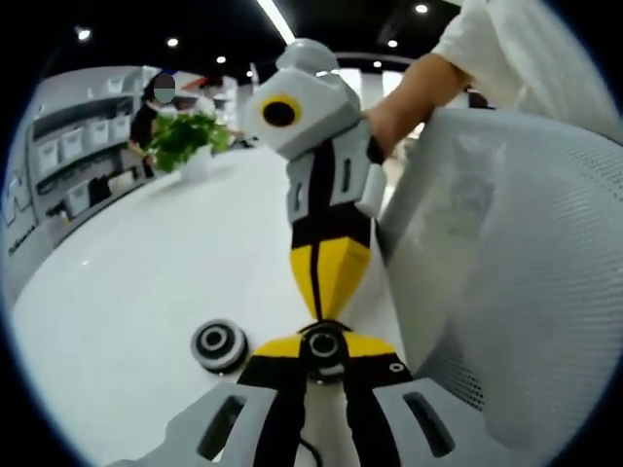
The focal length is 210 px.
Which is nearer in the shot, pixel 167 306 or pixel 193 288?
pixel 167 306

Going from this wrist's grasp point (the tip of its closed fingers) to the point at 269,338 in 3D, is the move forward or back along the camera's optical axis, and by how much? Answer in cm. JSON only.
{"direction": "forward", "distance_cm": 2.8}

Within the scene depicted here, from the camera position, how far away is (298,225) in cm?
14.8

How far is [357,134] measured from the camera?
0.13 m

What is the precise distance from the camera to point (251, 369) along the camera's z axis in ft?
0.22

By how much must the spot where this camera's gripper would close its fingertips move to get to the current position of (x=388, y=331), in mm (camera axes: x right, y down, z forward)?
(51, 13, 28)

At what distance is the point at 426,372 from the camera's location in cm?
11.5

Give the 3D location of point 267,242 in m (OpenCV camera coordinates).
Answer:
(-0.067, 0.005, 0.263)

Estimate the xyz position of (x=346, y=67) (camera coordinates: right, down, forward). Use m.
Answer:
(0.648, -4.107, 3.684)

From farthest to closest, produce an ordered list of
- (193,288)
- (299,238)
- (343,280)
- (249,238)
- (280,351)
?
(249,238) > (193,288) > (299,238) > (343,280) > (280,351)

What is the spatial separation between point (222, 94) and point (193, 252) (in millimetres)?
4317

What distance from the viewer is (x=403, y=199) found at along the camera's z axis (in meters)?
0.25

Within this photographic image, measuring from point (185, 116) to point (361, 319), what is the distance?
862 millimetres

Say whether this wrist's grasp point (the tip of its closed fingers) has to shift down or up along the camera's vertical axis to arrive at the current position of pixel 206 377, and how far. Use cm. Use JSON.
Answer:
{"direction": "down", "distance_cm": 4.1}

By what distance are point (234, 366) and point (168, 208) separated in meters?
0.48

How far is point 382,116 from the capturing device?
0.18 meters

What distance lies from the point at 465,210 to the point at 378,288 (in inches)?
4.34

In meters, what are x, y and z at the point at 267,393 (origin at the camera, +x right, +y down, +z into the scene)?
(-0.017, 0.051, 0.052)

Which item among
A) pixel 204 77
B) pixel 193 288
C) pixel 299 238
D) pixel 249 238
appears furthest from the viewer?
pixel 204 77

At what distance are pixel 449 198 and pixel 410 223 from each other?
0.200 ft

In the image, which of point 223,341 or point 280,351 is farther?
point 223,341

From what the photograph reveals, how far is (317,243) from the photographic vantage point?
13.0 centimetres

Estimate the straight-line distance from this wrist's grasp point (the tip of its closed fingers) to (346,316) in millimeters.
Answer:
49

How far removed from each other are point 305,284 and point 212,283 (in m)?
0.13

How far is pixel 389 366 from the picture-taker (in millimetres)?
70

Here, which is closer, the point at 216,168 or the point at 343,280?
the point at 343,280

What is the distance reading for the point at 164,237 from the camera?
29.2 centimetres
